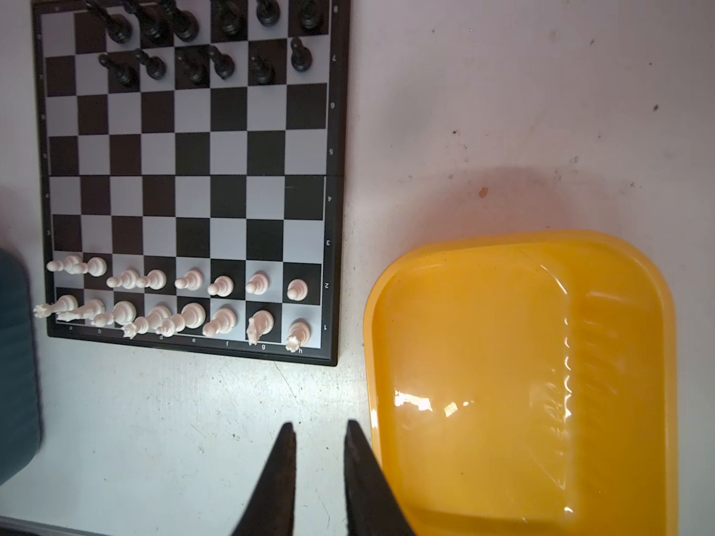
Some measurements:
The fingertips would draw level with the board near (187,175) after a forward move of 196 millimeters.
The fingertips would draw level with the black plastic pawn near (223,64) after a forward move of 209 millimeters.
To line the gripper up with the black plastic pawn near (223,64), it should move 68 millimeters to the left and 114 millimeters up.
The end effector points straight at the board after shifting 105 millimeters to the left and 38 millimeters up.
